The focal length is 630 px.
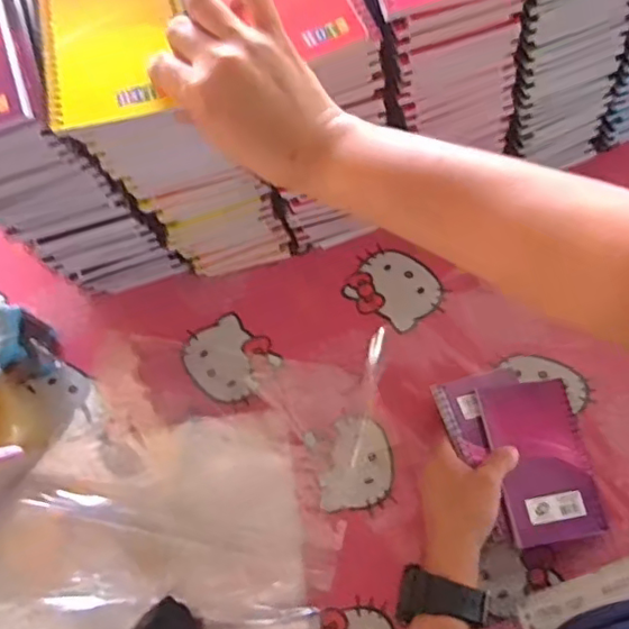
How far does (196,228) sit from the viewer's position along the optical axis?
558mm

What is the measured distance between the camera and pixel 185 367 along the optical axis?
0.578 metres

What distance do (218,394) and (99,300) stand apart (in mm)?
154

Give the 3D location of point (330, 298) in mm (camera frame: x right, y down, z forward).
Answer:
(16, -14, 593)

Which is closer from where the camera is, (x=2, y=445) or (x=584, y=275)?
(x=584, y=275)

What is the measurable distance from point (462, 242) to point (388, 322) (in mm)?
237

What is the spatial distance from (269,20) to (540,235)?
198 mm

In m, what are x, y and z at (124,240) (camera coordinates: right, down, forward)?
(-0.160, -0.061, 0.566)

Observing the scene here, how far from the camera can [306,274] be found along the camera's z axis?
60.7 centimetres

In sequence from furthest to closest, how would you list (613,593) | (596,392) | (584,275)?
(596,392)
(613,593)
(584,275)

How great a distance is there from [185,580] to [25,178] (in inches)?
12.60

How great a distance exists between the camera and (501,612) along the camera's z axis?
0.464 m

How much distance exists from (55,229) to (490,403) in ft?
1.241

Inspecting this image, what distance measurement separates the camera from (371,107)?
0.461 meters

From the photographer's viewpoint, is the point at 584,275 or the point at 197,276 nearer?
the point at 584,275

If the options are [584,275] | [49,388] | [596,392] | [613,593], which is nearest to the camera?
[584,275]

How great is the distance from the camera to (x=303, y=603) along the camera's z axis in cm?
48.4

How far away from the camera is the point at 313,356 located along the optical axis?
1.872 feet

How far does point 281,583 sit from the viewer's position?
0.490 m

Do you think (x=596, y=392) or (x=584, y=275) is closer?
(x=584, y=275)

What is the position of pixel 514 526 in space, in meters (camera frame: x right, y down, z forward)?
(0.154, 0.163, 0.462)

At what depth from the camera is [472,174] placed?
0.320m
